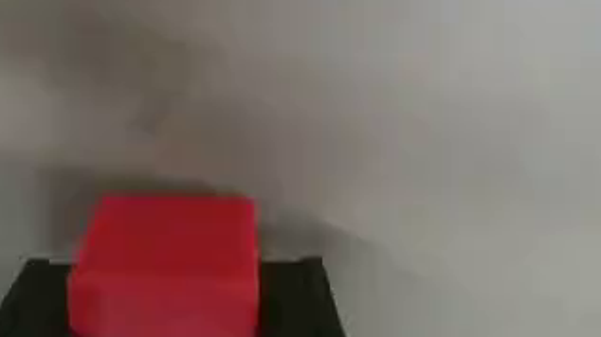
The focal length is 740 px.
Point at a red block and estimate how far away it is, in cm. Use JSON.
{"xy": [163, 281], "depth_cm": 12.2}
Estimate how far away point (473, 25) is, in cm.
16.3
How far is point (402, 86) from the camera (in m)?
0.17
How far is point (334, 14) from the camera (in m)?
0.16
